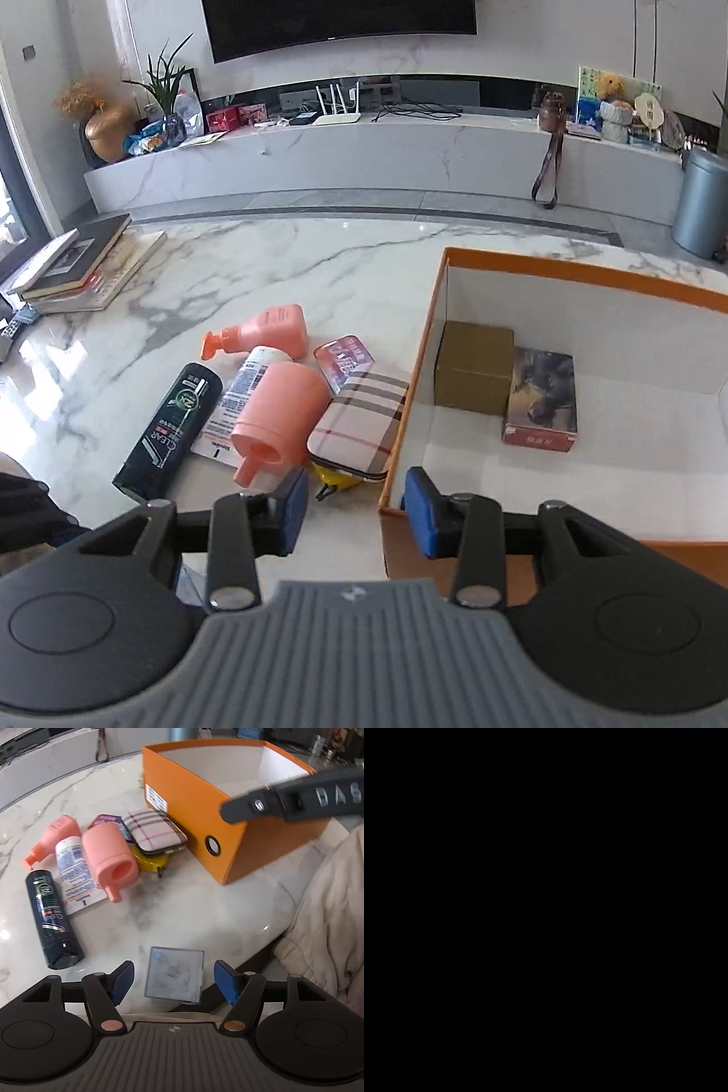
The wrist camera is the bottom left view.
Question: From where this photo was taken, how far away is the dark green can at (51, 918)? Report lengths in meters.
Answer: 0.198 meters

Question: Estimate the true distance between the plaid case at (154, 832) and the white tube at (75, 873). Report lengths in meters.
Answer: 0.117 meters

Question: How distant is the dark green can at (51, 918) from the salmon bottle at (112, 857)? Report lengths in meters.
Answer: 0.097 meters

